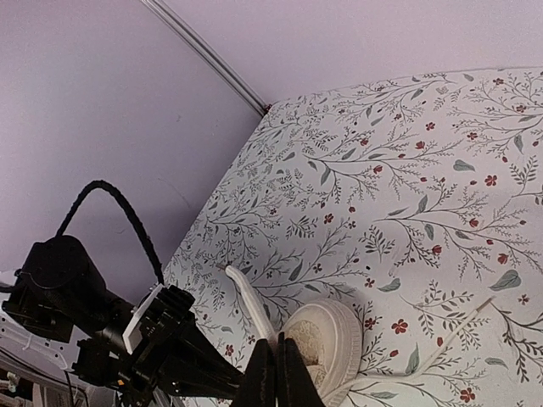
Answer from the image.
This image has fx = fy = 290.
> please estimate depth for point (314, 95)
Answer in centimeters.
68.3 centimeters.
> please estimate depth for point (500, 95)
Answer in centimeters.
31.8 centimeters.
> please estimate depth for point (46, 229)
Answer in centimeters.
54.3 centimeters.
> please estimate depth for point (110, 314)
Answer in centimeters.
23.9 centimeters.
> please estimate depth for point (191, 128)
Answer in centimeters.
74.8 centimeters.
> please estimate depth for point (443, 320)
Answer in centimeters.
23.7 centimeters.
